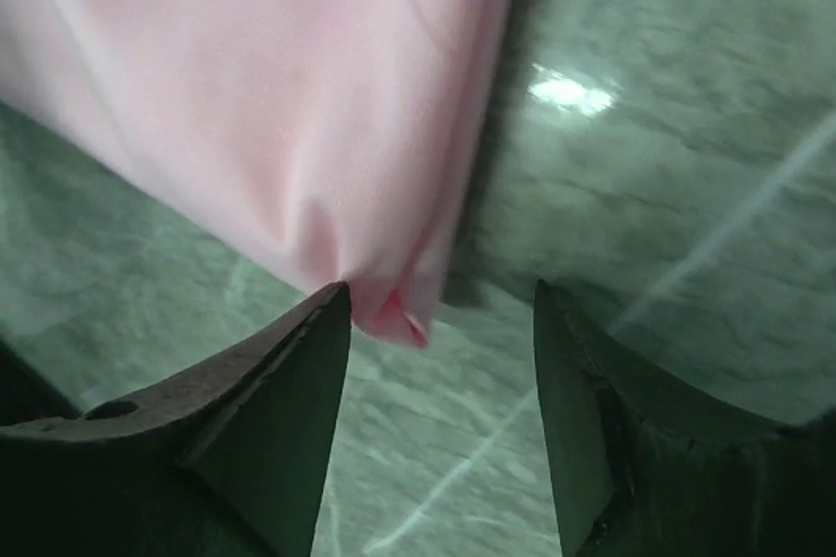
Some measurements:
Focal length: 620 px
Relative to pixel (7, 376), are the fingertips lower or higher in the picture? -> higher
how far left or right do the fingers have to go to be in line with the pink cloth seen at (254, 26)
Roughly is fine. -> left by 4 centimetres
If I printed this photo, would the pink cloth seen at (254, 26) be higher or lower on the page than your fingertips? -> higher
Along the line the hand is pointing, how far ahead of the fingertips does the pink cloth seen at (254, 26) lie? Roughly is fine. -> roughly 5 centimetres
